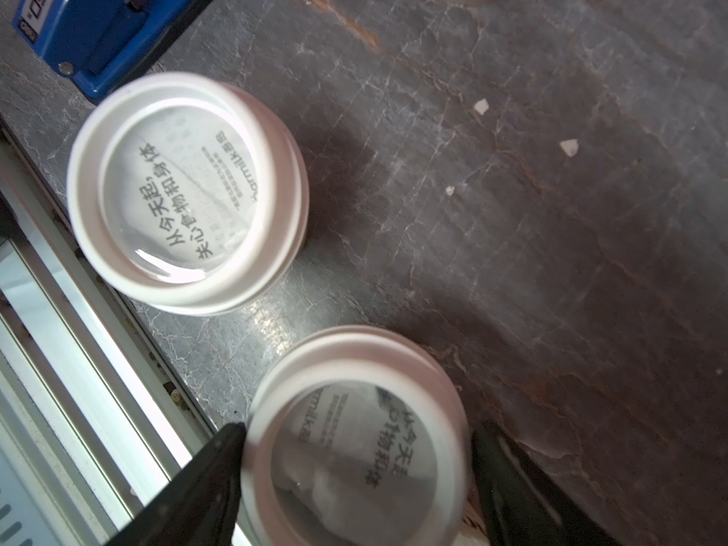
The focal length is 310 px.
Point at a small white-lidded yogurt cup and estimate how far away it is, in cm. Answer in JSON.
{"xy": [188, 186], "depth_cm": 10.4}
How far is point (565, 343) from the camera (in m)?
0.157
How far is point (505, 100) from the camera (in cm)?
16.0
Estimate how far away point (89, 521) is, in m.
0.172
